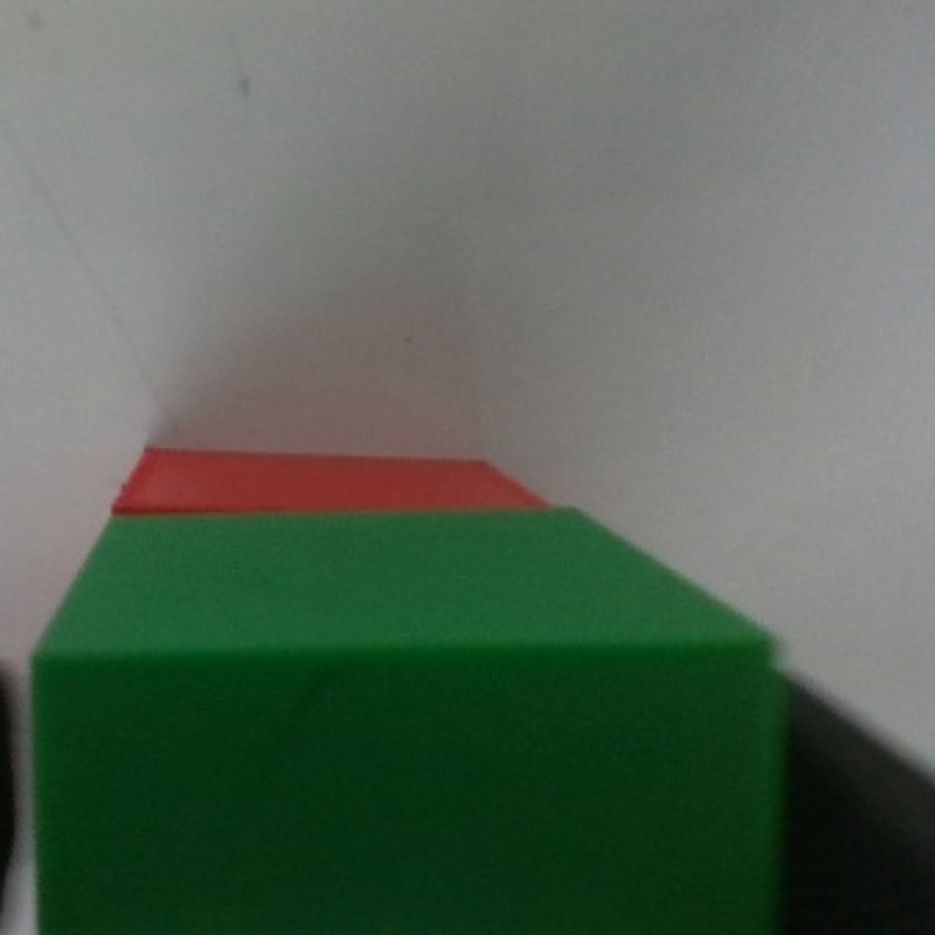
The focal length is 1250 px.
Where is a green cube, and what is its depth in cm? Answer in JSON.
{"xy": [410, 723], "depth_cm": 8.7}
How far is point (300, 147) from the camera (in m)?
0.174
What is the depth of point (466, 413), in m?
0.180
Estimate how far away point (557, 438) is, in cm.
18.1
